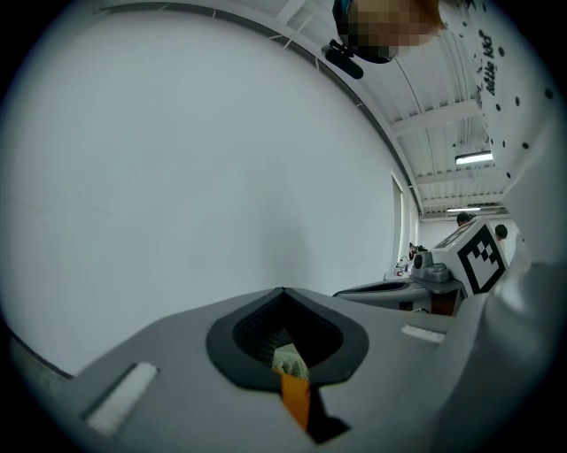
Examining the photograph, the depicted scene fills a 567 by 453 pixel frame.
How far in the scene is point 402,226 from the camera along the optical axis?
2.443m

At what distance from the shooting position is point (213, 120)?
42.3 cm

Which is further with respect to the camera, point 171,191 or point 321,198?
point 321,198

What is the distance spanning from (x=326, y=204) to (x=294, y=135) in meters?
0.425

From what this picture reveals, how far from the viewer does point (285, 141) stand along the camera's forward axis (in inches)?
24.01

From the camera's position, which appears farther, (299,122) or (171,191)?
(299,122)

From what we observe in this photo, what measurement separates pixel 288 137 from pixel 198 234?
61.4 centimetres

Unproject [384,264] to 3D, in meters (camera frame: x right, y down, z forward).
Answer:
(1.148, 0.462, 1.281)

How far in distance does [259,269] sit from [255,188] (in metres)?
0.323

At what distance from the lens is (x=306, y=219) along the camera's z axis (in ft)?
2.170

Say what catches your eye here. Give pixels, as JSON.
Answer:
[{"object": "orange cushion", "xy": [295, 401]}]

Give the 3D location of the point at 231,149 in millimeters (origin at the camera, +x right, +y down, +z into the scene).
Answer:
(-203, -295, 468)

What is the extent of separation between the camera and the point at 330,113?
0.854m

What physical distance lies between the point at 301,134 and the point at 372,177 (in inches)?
36.98

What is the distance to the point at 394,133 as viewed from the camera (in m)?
1.350

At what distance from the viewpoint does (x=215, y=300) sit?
41.4 centimetres

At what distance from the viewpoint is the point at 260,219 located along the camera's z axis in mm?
528

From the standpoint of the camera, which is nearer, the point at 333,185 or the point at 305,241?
the point at 305,241
